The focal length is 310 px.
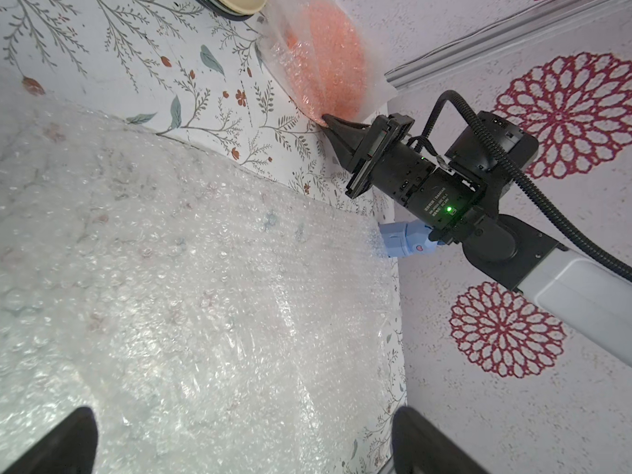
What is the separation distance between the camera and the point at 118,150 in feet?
0.630

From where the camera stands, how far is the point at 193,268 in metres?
0.236

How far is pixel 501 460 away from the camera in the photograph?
0.657 meters

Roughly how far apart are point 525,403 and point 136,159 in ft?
2.458

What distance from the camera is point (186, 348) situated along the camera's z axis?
0.223 meters

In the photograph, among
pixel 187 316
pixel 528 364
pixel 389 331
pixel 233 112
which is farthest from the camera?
pixel 528 364

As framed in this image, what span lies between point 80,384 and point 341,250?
1.143 feet

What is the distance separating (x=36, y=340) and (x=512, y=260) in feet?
1.301

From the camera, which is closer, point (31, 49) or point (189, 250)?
point (31, 49)

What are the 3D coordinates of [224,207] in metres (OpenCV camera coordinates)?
(-0.083, -0.025, 0.271)

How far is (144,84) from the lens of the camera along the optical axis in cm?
21.4

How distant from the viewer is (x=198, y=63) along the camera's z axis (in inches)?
10.35

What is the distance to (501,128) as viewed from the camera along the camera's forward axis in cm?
36.0

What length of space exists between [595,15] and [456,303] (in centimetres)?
51.2

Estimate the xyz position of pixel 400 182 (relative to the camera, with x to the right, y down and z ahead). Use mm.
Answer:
(93, -60, 396)

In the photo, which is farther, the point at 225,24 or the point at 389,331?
the point at 389,331

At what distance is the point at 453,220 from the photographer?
14.95 inches

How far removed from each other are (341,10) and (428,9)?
17.8 centimetres

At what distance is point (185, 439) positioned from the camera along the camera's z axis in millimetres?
215

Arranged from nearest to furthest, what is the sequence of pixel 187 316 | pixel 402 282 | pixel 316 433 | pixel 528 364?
pixel 187 316, pixel 316 433, pixel 528 364, pixel 402 282

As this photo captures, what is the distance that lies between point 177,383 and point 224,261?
3.90 inches

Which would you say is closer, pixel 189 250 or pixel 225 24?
pixel 189 250

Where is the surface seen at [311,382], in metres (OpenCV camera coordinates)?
(-0.008, 0.158, 0.364)
